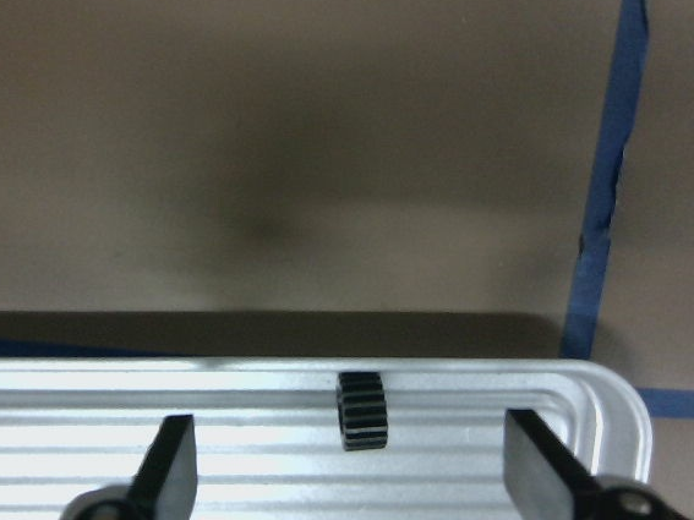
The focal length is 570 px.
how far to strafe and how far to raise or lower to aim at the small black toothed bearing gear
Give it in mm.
Right 4 mm / up 10 mm
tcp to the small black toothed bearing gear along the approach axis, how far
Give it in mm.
7 mm
